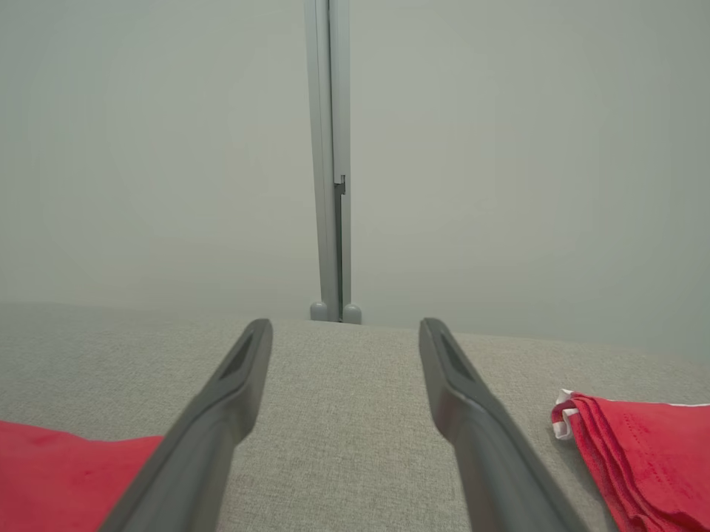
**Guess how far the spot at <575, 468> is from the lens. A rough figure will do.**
About 9 inches.

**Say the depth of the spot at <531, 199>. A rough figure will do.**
About 25 inches.

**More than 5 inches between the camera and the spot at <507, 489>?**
No.

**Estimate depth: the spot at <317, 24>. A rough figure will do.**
About 24 inches.

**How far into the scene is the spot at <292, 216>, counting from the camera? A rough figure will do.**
About 28 inches.

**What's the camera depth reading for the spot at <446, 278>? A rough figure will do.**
About 28 inches.

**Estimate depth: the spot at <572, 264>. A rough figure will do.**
About 26 inches.

